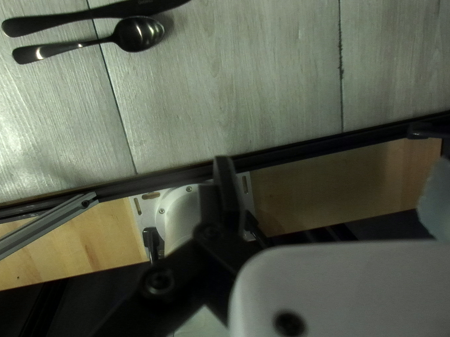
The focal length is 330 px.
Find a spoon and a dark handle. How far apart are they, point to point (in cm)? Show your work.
Spoon: at (138, 34), depth ≈ 40.2 cm
Dark handle: at (21, 26), depth ≈ 41.1 cm
Gap in the image plane ≈ 14.5 cm
Depth gap = 41.1 - 40.2 = 0.9 cm
Distance = sqrt(gap in the image plane^2 + depth gap^2) = sqrt(14.5^2 + 0.9^2) = 14.5 cm
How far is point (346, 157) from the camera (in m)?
0.493
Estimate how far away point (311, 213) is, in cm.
53.5
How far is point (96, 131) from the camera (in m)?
0.470
